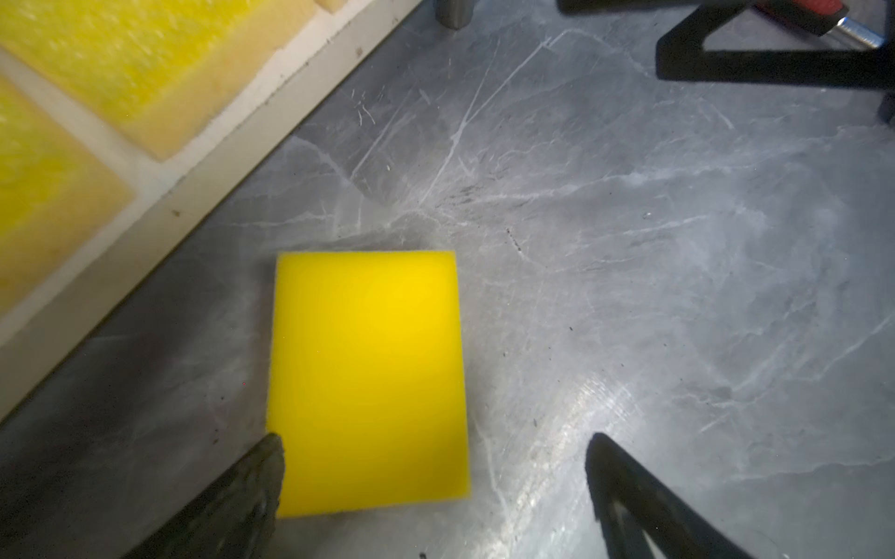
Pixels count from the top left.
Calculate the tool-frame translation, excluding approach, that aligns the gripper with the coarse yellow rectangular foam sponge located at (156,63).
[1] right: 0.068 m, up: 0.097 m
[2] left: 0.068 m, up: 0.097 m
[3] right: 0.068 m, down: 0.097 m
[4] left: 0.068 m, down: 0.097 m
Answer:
[2]
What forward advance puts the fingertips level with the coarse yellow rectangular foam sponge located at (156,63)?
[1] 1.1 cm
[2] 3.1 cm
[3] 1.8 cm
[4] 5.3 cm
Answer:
[2]
